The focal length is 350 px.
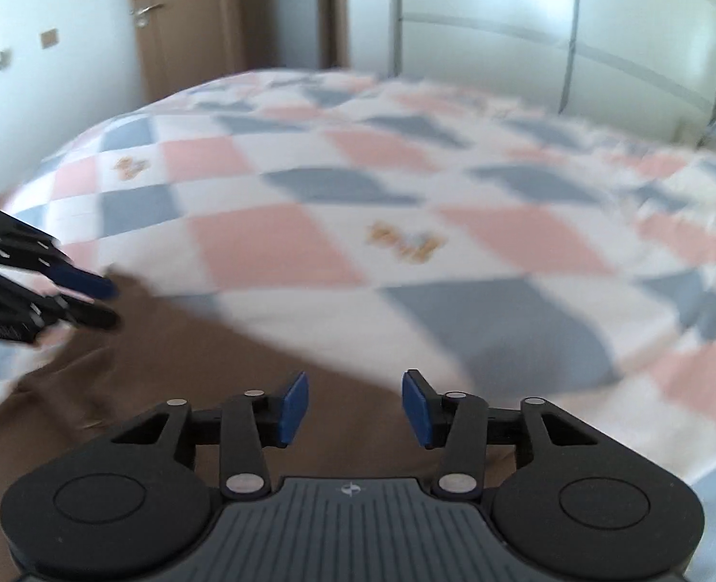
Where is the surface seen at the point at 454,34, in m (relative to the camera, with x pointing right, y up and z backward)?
(0.479, 1.264, -1.382)

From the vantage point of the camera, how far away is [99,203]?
41.5 cm

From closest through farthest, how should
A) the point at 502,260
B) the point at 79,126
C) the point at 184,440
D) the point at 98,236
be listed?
the point at 184,440 → the point at 502,260 → the point at 98,236 → the point at 79,126

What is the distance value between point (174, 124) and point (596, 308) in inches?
27.14

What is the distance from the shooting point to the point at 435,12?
1.345 m

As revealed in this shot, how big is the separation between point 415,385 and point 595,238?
344mm

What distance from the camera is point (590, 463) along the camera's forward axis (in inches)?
2.15

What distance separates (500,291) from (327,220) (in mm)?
179

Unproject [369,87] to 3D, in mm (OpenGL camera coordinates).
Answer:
(28, 490, -763)

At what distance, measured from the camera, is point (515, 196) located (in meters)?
0.389

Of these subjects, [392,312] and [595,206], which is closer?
[392,312]

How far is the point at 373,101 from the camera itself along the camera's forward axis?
0.670m

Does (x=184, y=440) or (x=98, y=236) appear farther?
(x=98, y=236)

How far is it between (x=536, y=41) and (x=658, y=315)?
1.621m

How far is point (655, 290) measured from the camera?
0.913 feet

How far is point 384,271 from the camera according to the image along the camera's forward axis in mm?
300

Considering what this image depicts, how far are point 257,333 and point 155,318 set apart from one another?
0.279 feet

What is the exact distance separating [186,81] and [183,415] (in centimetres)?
227.2

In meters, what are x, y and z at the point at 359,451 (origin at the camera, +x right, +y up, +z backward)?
(0.001, -0.086, -0.178)

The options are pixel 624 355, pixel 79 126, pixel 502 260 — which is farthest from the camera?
pixel 79 126

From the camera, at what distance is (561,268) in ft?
0.982

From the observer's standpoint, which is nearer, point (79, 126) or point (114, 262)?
point (114, 262)

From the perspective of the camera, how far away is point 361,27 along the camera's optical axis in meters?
1.564
